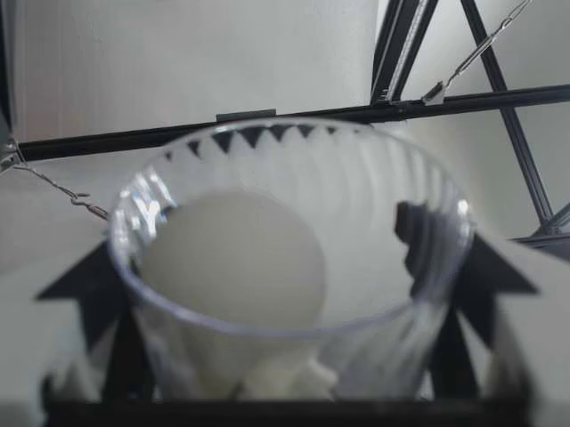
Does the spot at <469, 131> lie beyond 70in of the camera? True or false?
True.

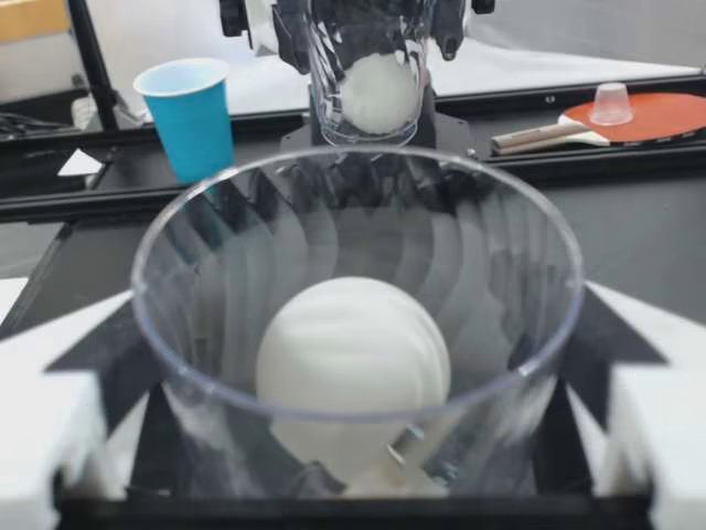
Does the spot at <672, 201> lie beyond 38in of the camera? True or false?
False.

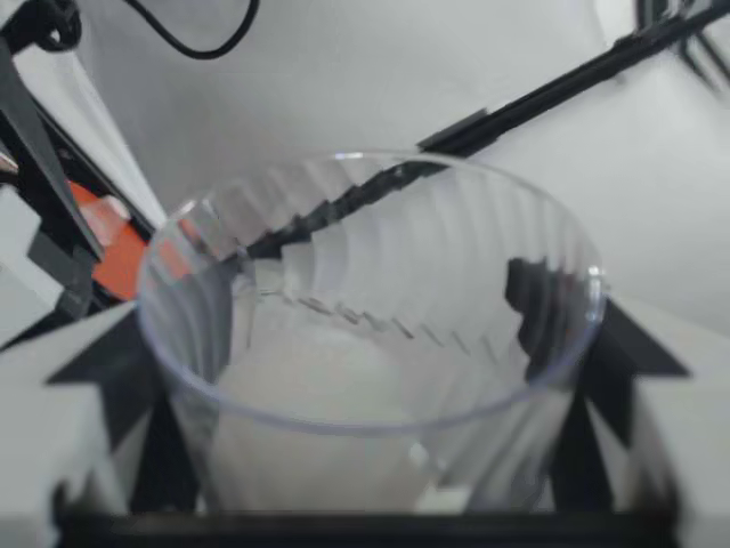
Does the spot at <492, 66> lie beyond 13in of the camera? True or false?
True.

